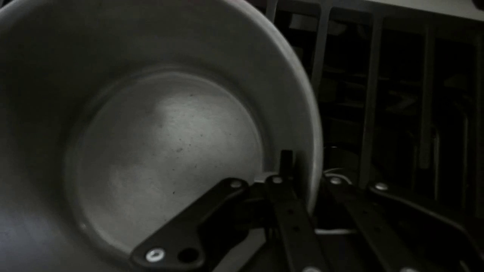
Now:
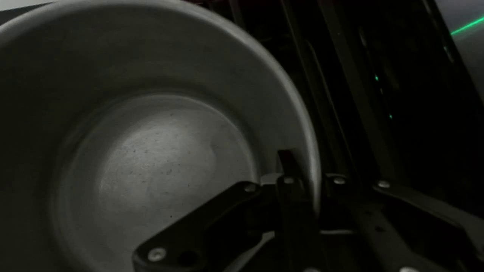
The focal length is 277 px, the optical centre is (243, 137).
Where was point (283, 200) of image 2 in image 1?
on the gripper
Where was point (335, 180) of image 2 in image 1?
on the gripper
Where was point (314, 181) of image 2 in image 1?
on the gripper
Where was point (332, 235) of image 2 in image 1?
on the gripper
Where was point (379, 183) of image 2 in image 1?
on the gripper
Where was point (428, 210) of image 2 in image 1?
on the gripper
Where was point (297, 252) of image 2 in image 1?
on the gripper
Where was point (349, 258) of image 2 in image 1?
on the gripper
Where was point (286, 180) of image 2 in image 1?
on the gripper
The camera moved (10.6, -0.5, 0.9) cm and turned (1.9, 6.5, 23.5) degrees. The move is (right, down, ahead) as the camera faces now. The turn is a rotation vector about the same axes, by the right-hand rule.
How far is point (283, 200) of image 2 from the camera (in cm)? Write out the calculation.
In image 1: it moves with the camera, so can't triangulate
Depth ≈ 10.6 cm
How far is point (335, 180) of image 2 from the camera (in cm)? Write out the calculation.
In image 1: it moves with the camera, so can't triangulate
Depth ≈ 12.7 cm
